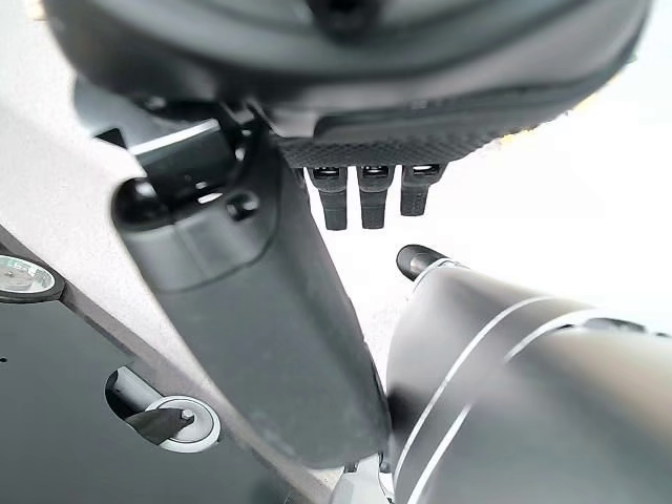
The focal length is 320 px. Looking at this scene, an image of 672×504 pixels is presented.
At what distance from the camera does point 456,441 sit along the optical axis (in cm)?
8.7

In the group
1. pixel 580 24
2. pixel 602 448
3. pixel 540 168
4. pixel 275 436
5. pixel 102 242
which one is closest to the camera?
pixel 580 24

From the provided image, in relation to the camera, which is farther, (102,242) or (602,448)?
(102,242)

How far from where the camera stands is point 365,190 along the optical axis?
149 mm

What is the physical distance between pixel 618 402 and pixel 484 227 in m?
0.50

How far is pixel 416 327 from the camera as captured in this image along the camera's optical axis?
132 mm

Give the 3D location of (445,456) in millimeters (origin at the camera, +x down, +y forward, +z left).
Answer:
(54, 87, -31)

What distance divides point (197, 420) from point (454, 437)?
631 mm

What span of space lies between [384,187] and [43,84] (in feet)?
3.21

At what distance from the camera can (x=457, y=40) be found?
0.04 m

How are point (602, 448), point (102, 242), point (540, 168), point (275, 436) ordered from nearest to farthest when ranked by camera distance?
point (602, 448) < point (275, 436) < point (540, 168) < point (102, 242)

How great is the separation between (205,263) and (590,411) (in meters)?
0.09

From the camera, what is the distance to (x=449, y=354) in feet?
0.36

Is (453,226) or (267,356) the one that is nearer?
(267,356)

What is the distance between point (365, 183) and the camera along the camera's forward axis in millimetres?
141

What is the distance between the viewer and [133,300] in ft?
2.11

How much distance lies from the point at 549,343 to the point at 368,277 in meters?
0.47

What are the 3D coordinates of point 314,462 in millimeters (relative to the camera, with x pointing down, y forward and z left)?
(61, 94, 6)

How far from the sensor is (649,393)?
0.219 ft

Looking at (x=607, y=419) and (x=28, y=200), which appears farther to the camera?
(x=28, y=200)

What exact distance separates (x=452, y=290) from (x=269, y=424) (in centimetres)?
8.8

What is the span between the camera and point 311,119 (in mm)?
57

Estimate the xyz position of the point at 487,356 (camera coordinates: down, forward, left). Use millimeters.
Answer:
(30, 97, -47)
